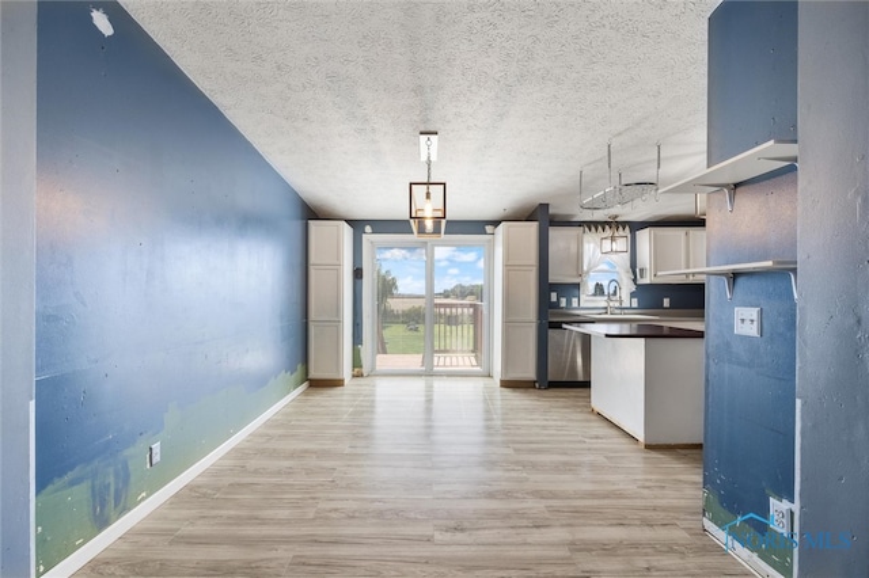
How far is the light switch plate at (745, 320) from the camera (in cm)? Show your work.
Endpoints: (747, 306), (747, 336)
Physical size ≈ 13.3 cm
Size in pixels = 336 - 306 = 30 px
Focal length ≈ 390 px
Distance from the camera = focal length × physical size / size in pixels = 390 × 13.3 / 30 = 172.9 cm
